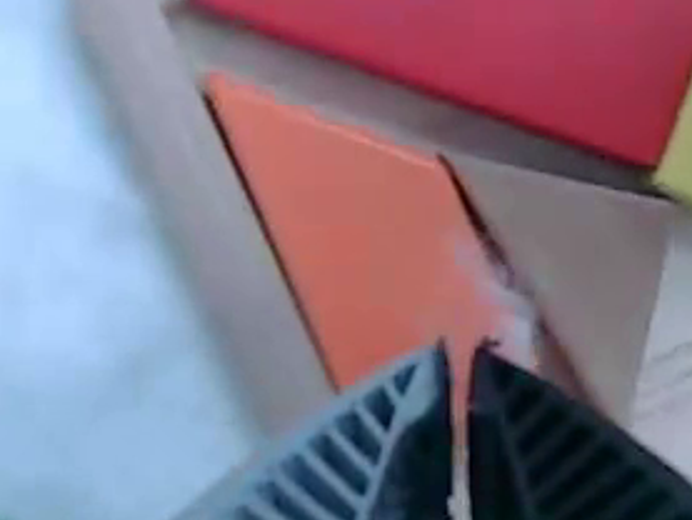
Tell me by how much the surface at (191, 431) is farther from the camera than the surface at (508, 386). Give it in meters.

Roughly 0.044 m farther from the camera.

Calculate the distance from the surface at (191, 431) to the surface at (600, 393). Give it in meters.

approx 0.058 m

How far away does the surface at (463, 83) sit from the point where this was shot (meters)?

I'd estimate 0.154 m.

